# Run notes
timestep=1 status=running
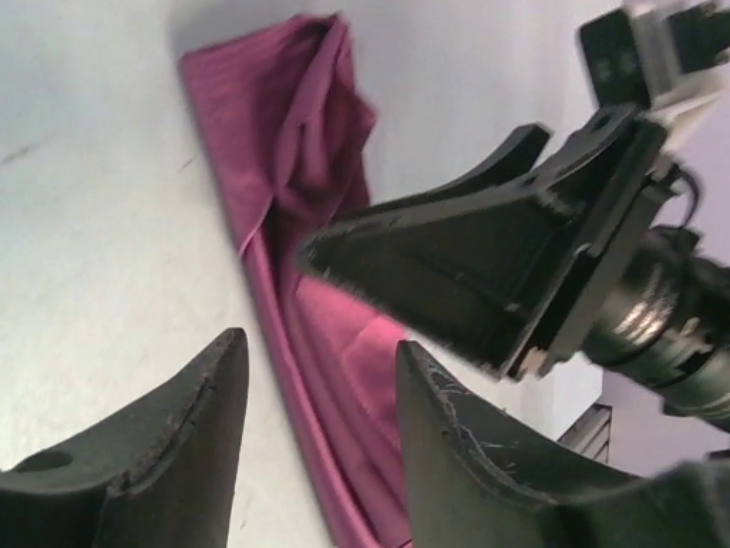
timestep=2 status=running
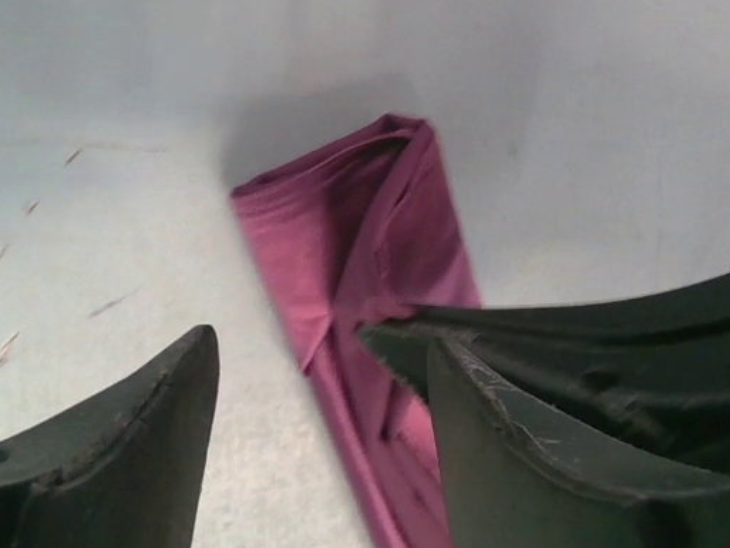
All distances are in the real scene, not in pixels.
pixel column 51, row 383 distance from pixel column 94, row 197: 6 centimeters.
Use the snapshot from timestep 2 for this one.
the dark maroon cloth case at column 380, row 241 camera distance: 22 centimeters.
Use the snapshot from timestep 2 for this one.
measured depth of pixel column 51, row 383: 18 centimeters.
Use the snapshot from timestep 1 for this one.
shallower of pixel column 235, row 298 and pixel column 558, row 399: Pixel column 235, row 298.
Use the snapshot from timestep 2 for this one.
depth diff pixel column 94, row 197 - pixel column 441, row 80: -6 centimeters.
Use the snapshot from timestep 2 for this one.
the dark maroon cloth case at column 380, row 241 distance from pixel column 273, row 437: 9 centimeters.
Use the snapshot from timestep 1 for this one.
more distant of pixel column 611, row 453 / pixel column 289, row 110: Pixel column 611, row 453.
